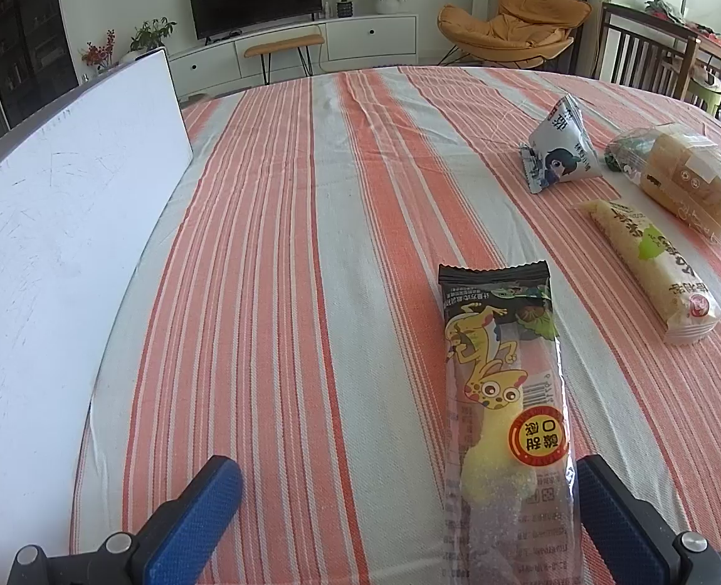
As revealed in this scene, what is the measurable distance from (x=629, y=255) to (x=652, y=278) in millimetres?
20

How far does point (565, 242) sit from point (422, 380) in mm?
110

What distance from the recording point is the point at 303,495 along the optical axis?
4.08 inches

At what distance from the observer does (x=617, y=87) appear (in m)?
0.436

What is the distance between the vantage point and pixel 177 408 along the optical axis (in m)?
0.129

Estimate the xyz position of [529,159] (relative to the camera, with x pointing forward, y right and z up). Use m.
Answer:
(0.219, 0.104, 0.088)

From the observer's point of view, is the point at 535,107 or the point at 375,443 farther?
the point at 535,107

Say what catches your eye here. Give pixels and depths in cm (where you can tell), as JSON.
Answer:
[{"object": "bagged bread loaf", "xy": [690, 181], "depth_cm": 16.2}, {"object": "white board", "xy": [16, 269]}, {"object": "triangular snack pouch", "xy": [558, 147], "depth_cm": 19.4}, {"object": "long cream-coloured roll pack", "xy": [652, 260], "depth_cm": 14.0}, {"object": "long yellow gummy candy pack", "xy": [502, 438], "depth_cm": 9.8}]

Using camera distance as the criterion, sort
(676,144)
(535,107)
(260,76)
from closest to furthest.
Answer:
(676,144) → (535,107) → (260,76)

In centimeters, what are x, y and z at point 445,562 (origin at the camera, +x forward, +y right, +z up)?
(8.5, 2.2, -7.4)

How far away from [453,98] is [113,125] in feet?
0.962

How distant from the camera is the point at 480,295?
0.139 metres

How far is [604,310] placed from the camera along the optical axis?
14.1 centimetres

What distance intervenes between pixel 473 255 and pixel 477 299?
3.8 centimetres

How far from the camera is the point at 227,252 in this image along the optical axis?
0.621 feet

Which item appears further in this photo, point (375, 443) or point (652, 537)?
point (375, 443)

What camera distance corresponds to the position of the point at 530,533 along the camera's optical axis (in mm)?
80

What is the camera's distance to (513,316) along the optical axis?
0.128m
